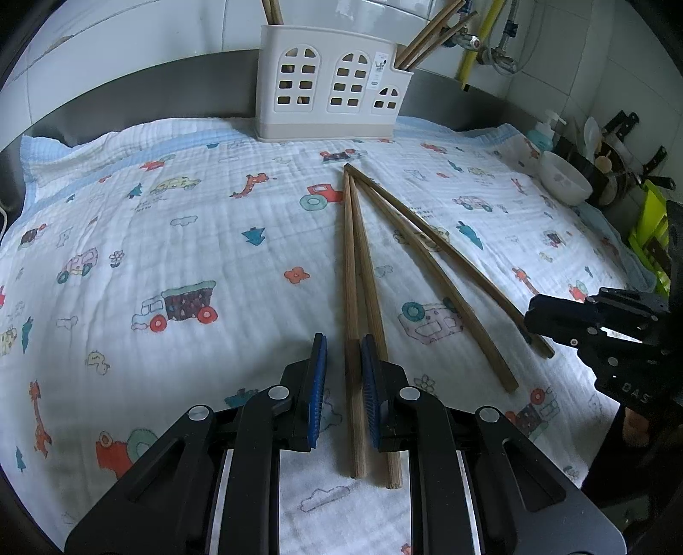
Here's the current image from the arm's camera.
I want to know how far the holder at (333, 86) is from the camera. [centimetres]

23.9cm

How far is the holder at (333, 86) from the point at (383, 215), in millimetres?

173mm

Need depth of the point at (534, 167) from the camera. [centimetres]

39.7cm

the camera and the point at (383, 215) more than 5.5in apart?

yes

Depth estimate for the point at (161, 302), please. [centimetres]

12.4cm

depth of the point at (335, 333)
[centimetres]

13.3cm

